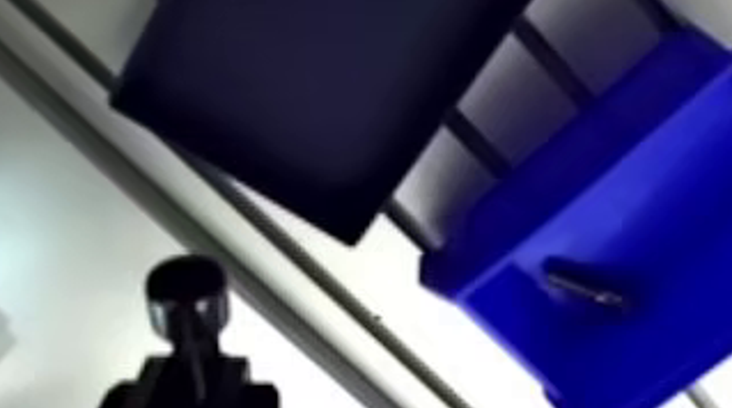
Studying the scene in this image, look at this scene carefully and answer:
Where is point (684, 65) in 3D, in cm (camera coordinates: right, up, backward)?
(12.4, 5.6, -32.5)

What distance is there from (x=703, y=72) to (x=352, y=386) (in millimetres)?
233

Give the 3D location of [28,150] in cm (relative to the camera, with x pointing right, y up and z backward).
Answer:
(-15.8, 2.8, -39.4)

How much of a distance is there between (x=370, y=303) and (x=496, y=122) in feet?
0.36

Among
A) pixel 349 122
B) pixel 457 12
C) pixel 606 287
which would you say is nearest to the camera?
pixel 457 12

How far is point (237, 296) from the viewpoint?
413 millimetres

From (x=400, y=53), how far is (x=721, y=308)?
176 mm

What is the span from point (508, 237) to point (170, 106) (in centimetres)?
15.8

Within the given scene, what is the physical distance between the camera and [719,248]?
38.4 centimetres

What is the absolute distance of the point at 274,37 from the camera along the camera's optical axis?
1.221 ft

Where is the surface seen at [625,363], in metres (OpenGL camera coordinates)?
(0.117, -0.070, -0.381)

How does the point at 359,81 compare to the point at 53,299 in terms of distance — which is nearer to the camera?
the point at 359,81

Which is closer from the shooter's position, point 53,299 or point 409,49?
point 409,49

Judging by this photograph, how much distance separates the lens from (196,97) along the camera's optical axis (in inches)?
15.11

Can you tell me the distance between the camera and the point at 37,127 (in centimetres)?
38.9

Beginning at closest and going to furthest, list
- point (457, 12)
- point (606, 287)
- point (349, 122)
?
point (457, 12)
point (349, 122)
point (606, 287)

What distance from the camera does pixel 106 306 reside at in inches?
16.67

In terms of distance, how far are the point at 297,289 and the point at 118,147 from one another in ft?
0.36

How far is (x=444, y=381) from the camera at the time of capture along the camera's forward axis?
0.44 m

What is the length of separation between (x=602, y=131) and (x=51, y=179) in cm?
24.9

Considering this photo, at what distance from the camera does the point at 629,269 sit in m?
0.41

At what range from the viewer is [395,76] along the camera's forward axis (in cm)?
37.6

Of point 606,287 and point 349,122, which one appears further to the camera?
point 606,287
